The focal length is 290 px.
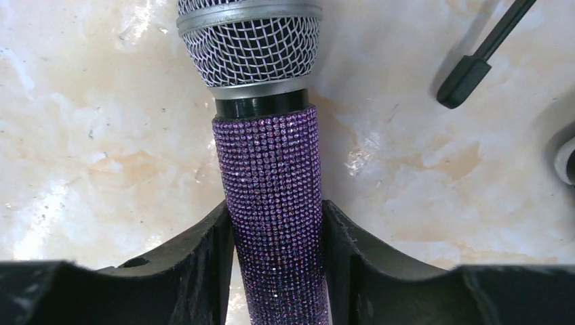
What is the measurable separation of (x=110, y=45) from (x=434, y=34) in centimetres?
14.6

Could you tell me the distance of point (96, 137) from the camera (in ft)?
0.480

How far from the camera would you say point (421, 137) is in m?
0.140

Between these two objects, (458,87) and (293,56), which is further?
(458,87)

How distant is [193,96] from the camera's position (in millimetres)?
139

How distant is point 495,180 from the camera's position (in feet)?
0.473

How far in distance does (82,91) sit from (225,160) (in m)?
0.088

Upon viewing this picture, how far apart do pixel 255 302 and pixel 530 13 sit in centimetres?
16.9

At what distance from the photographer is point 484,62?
0.377 feet

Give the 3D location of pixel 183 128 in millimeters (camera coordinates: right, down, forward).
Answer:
(-51, -17, 143)

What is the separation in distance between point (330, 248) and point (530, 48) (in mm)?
123

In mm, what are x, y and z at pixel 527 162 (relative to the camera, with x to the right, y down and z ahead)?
(116, -1, 141)

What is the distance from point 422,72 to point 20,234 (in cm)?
23.0

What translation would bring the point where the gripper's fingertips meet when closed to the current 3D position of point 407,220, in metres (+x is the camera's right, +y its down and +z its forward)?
(0.067, 0.009, 0.003)

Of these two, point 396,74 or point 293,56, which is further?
point 396,74

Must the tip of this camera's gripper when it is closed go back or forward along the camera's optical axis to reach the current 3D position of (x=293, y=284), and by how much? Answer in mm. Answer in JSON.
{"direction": "back", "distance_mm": 31}

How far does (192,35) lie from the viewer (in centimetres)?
9.6

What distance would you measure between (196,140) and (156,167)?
26mm

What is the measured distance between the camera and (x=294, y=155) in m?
0.106

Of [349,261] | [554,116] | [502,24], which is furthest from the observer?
[554,116]

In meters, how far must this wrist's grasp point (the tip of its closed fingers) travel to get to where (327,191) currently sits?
0.025

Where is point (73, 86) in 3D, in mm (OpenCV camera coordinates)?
(-103, -38, 139)

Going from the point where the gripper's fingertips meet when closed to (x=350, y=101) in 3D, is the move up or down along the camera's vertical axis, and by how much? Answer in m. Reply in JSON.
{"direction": "up", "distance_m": 0.050}

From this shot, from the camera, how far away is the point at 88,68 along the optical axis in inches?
5.38

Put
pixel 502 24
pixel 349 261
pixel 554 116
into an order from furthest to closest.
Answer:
pixel 554 116
pixel 502 24
pixel 349 261

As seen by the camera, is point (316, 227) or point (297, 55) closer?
point (297, 55)

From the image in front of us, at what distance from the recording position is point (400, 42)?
12.8cm
